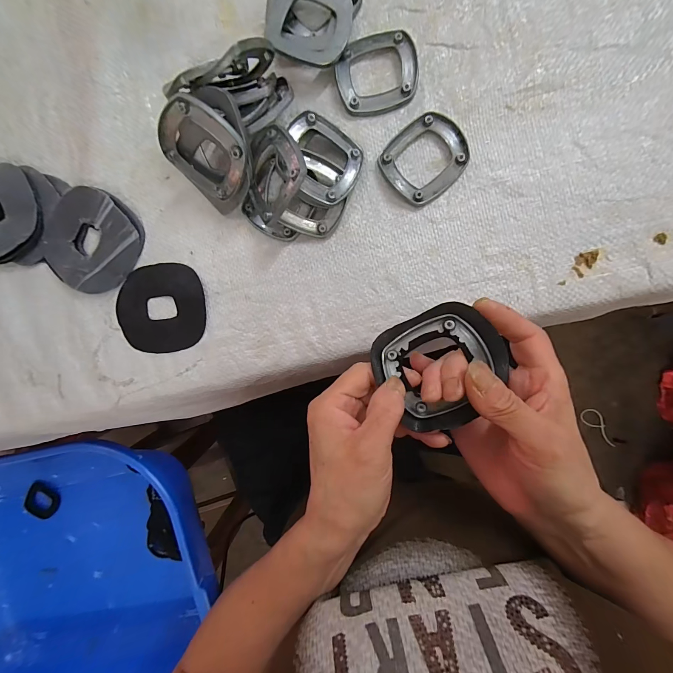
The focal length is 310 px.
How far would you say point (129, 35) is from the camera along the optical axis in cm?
26.3

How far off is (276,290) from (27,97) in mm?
289

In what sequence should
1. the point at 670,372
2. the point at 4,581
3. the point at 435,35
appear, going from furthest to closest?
the point at 670,372 → the point at 4,581 → the point at 435,35

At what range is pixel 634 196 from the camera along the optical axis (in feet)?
0.783

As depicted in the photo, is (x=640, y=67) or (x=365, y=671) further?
(x=640, y=67)

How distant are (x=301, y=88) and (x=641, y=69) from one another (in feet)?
0.815

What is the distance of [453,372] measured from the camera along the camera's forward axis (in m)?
0.191

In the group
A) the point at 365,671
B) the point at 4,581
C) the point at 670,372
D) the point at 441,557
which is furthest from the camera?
the point at 670,372

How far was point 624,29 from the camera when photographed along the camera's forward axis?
0.236m

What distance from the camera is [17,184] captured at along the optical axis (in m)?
0.275

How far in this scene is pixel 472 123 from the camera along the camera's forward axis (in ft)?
0.811

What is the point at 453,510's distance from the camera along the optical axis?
256 mm

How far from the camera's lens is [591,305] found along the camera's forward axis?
24.9cm

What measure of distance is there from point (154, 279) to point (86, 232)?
7.2 centimetres

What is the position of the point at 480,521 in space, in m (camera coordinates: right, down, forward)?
(0.111, 0.143, 0.243)

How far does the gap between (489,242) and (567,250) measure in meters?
0.057

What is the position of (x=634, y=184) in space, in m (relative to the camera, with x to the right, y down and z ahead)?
(0.216, -0.111, 0.239)

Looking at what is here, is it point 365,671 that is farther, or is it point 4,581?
point 4,581

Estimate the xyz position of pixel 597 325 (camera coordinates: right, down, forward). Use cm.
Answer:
(72.0, -3.1, 89.3)

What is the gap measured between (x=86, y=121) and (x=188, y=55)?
105 mm

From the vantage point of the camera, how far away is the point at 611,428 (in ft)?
3.060

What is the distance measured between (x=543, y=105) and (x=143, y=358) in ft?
1.245
